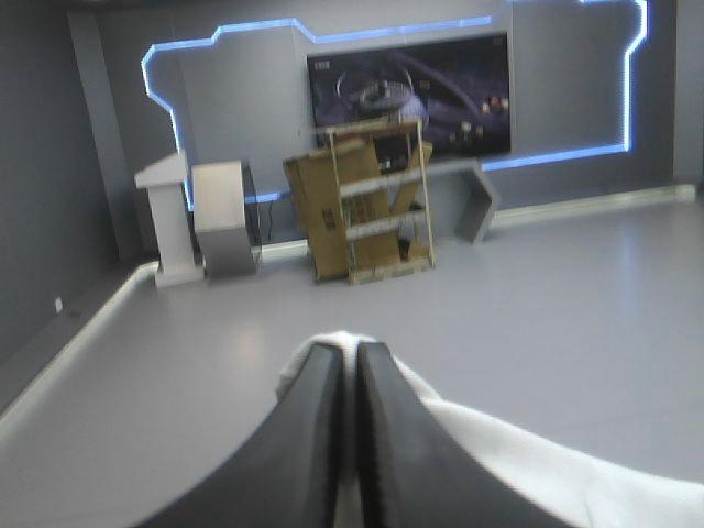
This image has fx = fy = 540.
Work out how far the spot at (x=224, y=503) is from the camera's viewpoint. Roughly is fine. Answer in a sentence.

It's roughly 6 centimeters from the lens.

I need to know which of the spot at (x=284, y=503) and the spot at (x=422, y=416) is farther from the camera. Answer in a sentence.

The farther one is the spot at (x=422, y=416).

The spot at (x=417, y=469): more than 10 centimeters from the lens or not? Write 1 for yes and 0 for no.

0

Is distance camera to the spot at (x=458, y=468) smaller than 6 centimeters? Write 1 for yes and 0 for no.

0

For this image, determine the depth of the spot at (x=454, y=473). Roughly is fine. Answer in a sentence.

I'd estimate 7 centimeters.

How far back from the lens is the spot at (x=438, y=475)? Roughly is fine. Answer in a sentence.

The spot at (x=438, y=475) sits about 7 centimeters away.

